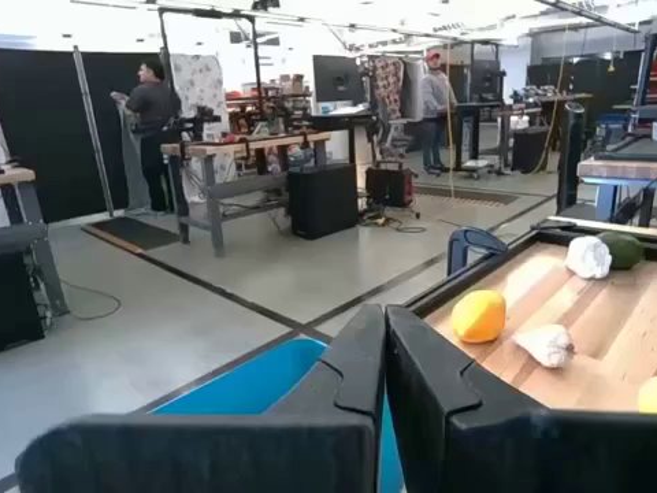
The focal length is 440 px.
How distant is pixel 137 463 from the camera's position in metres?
0.04

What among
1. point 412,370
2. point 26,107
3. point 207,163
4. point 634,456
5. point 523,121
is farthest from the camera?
point 523,121

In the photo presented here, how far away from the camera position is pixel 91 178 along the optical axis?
15.292ft

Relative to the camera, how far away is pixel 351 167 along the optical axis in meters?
4.11

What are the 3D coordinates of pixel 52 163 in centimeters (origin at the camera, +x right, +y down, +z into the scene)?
(-271.8, -81.7, 446.5)

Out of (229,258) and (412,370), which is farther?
(229,258)

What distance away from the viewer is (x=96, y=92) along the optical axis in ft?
14.88

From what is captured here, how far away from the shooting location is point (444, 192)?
533.4 cm

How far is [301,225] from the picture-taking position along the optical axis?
400.5 centimetres

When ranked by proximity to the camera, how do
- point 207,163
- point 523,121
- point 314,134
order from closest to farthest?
point 207,163 → point 314,134 → point 523,121

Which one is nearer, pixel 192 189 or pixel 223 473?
pixel 223 473

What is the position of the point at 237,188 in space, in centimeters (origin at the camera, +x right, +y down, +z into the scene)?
(-75.2, -48.4, 373.2)

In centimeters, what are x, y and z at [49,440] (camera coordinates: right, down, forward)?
(-2.2, 1.5, 3.5)

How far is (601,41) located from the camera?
487.1cm

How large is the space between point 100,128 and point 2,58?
37.21 inches

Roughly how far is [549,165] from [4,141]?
631.7cm

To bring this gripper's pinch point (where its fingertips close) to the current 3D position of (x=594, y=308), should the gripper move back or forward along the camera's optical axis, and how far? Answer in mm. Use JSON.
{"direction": "forward", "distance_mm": 403}

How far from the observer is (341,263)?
3306 mm

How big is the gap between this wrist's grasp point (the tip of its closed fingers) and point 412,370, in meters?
0.03

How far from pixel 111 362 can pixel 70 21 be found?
12.923 feet

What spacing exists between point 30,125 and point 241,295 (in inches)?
121.24

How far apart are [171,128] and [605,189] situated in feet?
10.27

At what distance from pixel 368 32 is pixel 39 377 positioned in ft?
15.01

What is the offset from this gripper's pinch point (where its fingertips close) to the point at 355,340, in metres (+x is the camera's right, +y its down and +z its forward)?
(-0.010, -0.003, -0.026)

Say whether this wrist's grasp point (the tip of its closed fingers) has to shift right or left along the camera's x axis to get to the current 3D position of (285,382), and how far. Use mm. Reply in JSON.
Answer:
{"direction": "left", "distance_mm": 48}

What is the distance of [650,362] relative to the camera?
402 millimetres

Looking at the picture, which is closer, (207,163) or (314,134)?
(207,163)
